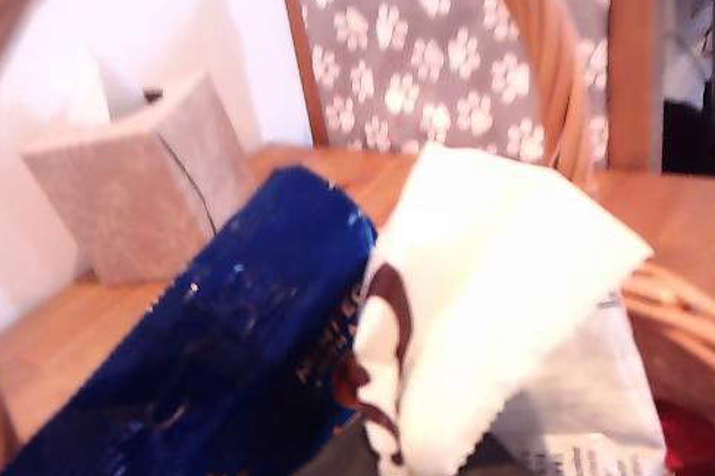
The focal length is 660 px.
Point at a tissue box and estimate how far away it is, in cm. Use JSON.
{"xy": [141, 185], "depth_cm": 45.6}
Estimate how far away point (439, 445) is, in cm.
9.1
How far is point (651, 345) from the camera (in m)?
0.19
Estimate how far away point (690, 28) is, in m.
1.26
